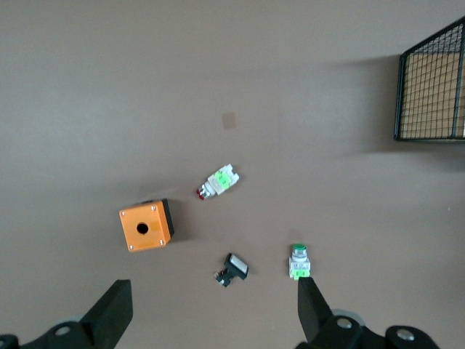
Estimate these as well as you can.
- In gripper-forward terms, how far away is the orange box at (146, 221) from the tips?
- 0.332 metres.
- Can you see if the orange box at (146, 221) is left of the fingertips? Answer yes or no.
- Yes.
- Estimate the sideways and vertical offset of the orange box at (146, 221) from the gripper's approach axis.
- 0.147 metres to the left / 0.045 metres down.
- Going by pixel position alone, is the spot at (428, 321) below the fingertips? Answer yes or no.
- Yes.
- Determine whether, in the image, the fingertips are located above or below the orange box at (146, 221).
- Below.
